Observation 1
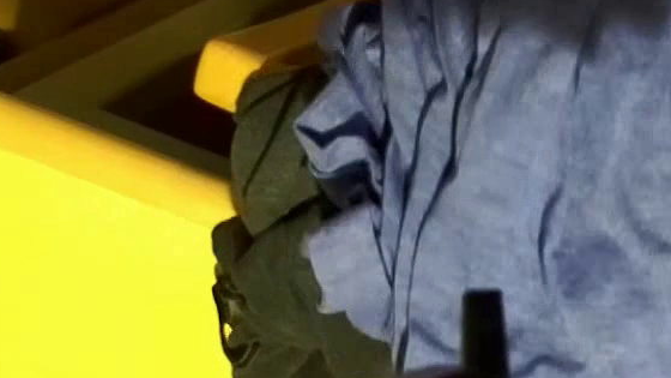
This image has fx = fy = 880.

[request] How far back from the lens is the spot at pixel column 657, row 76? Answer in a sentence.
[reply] It's 28.1 cm away.
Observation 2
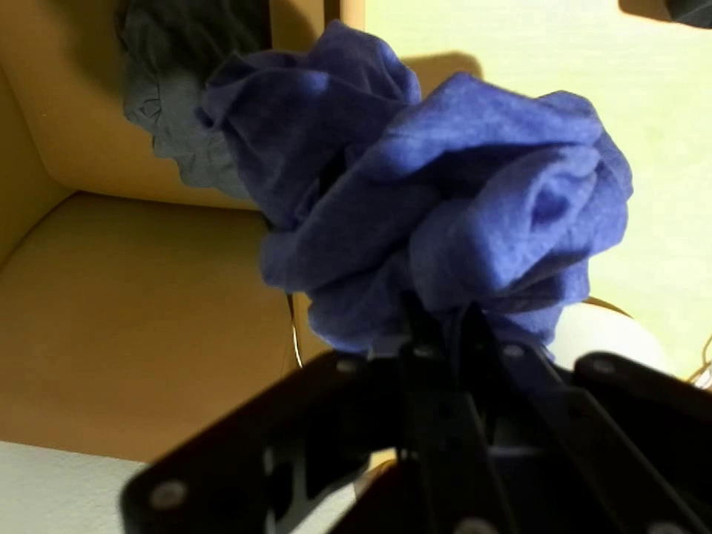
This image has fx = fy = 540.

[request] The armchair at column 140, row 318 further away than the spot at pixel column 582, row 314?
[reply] yes
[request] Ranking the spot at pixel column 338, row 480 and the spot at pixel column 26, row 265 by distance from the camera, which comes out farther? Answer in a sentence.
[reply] The farther one is the spot at pixel column 26, row 265.
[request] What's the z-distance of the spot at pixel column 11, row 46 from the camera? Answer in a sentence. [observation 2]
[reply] It's roughly 87.7 cm from the lens.
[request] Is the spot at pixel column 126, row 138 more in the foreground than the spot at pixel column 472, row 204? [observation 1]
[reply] no
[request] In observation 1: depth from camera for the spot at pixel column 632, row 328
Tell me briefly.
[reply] 30.6 cm from the camera.
